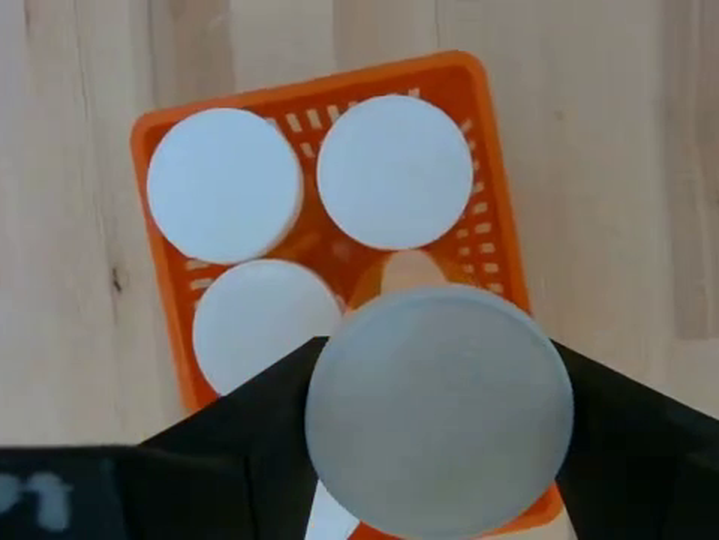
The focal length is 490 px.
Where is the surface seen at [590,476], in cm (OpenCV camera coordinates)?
(3.7, 3.3, 7.5)

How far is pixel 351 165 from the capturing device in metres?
0.141

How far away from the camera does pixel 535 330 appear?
7.9 centimetres

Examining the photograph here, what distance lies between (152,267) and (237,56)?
98mm

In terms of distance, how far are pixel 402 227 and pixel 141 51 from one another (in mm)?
153

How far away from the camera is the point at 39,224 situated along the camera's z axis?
0.219 m

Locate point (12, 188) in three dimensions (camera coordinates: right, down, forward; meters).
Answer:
(-0.150, -0.035, 0.219)

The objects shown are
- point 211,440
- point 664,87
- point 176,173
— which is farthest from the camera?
point 664,87

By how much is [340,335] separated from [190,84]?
17.5cm

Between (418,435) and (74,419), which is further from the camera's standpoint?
(74,419)

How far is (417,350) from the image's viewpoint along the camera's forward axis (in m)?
0.079

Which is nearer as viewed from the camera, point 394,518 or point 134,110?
point 394,518

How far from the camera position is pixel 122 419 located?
218 mm

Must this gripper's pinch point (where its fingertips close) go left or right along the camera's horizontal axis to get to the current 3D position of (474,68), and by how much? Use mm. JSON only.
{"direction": "right", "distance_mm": 18}

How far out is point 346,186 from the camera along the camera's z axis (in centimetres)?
14.1

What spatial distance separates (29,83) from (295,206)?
0.519 feet

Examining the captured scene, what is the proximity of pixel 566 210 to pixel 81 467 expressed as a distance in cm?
20.5

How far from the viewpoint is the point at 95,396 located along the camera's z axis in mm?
219

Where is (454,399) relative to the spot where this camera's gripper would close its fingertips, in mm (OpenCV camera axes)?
(-1, 1, -29)

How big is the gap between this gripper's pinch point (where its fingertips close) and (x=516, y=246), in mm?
59

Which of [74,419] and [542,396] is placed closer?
[542,396]

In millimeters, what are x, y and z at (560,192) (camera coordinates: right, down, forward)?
(87, -33, 204)

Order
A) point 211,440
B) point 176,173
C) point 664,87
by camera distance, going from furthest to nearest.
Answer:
point 664,87 → point 176,173 → point 211,440

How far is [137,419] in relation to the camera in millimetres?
218

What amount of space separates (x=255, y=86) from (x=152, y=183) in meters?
0.086

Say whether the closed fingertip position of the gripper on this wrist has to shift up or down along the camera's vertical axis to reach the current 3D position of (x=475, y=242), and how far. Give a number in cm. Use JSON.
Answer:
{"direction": "up", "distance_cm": 2.9}

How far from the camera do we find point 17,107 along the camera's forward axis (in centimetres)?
21.8
